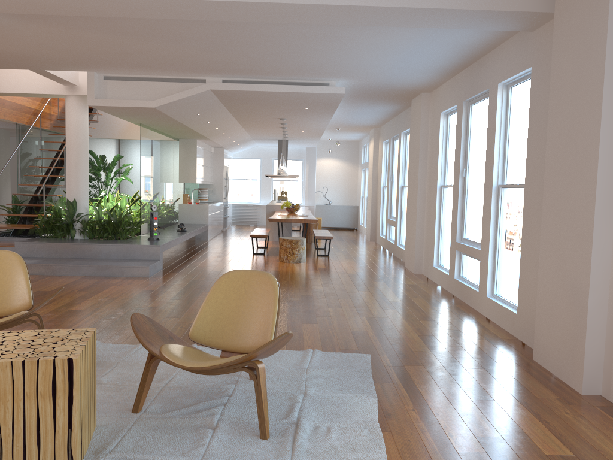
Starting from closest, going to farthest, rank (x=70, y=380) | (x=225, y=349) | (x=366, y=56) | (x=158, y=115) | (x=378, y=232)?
(x=70, y=380) < (x=225, y=349) < (x=366, y=56) < (x=158, y=115) < (x=378, y=232)

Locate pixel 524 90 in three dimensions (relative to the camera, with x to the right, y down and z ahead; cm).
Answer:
(201, -129, 489)

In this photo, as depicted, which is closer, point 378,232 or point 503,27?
point 503,27

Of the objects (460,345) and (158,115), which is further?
(158,115)

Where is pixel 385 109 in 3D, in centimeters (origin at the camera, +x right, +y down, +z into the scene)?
(143, -218, 959)

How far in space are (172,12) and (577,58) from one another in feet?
9.87

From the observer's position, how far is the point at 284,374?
3576 mm

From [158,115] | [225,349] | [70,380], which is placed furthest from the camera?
[158,115]

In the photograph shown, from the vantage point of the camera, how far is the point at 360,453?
254cm

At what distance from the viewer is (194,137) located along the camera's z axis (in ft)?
37.4

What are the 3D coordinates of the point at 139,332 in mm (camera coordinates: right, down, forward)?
(-896, 552, 2853)

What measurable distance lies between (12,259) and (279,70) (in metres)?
3.91

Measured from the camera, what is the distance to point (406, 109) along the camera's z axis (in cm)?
956

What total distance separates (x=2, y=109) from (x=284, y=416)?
8354 mm

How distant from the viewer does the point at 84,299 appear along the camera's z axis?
5700 mm

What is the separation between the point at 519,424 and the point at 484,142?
359cm

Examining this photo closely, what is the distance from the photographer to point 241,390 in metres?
3.27

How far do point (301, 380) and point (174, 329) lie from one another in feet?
5.37

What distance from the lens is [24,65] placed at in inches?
265

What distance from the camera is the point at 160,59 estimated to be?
20.3 ft

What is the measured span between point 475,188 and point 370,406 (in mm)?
3671

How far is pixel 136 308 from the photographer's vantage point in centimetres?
536

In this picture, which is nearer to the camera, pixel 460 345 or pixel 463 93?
pixel 460 345
